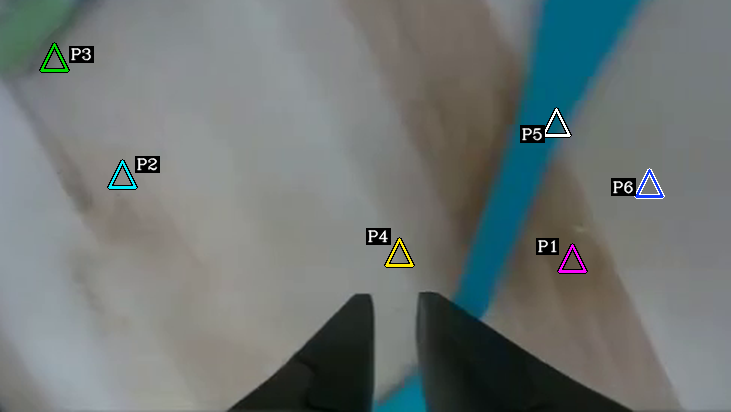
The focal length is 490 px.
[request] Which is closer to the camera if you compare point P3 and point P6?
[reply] Point P6 is the nearer one.
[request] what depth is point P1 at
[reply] 11.1 centimetres or so.
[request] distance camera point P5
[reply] It's about 10.5 centimetres away.
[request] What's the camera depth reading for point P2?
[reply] 14.3 centimetres from the camera.
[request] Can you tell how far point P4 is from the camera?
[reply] Maybe 12.3 centimetres.
